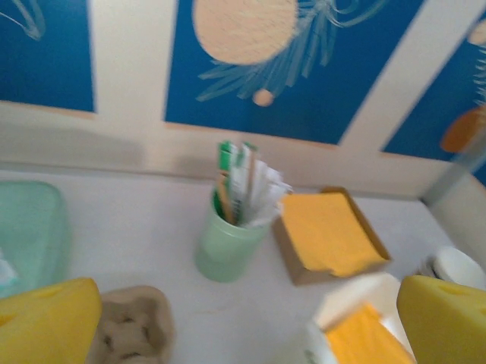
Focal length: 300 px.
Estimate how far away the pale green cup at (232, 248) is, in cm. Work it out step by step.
Physical size ≈ 8.9 cm
Edges: (203, 231), (250, 258)
Apparent size = √((250 - 203)² + (258 - 231)²) = 54 px
Depth = focal length × physical size / apparent size = 300 × 8.9 / 54 = 49.4 cm
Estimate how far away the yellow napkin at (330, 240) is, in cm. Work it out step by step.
Physical size ≈ 19.9 cm
Edges: (300, 194), (352, 274)
Apparent size = √((352 - 300)² + (274 - 194)²) = 95 px
Depth = focal length × physical size / apparent size = 300 × 19.9 / 95 = 62.8 cm
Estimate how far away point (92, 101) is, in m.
0.548
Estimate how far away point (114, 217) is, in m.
0.563
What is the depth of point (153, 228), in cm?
56.8
